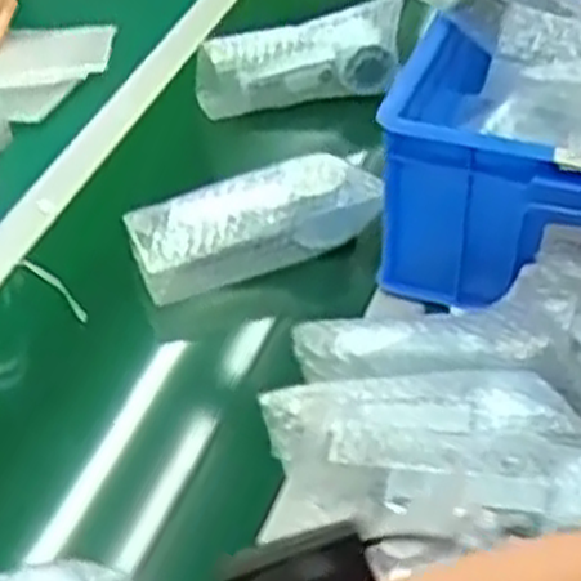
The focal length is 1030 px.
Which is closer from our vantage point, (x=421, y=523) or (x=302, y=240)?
(x=421, y=523)

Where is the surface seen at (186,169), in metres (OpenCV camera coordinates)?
(-0.104, -0.120, 1.030)

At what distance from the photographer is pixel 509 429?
0.652 meters

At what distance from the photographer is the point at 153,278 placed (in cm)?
83.2

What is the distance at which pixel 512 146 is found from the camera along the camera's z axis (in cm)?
69.9

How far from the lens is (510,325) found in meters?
0.723

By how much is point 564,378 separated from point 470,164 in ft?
0.529

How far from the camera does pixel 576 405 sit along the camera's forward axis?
0.693 m

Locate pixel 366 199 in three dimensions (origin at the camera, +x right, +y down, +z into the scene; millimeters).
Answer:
(61, -73, 843)

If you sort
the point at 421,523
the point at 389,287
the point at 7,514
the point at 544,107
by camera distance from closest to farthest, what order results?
the point at 421,523 < the point at 544,107 < the point at 389,287 < the point at 7,514

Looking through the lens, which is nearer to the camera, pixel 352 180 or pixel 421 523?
pixel 421 523

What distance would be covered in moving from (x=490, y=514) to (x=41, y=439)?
1.760 ft

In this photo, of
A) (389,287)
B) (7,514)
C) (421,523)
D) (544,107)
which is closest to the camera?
(421,523)

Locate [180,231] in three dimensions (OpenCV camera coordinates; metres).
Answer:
(-0.089, -0.048, 0.839)

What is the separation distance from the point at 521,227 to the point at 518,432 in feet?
0.558

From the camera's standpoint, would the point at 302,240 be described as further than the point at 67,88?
No

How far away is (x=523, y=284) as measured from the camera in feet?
2.513

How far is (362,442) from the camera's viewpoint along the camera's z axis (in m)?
0.631

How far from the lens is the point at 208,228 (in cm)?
83.6

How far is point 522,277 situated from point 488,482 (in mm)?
201

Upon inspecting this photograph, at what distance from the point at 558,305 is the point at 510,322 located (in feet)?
0.132

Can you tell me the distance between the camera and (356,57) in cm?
103.9

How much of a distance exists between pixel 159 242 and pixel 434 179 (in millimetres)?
231
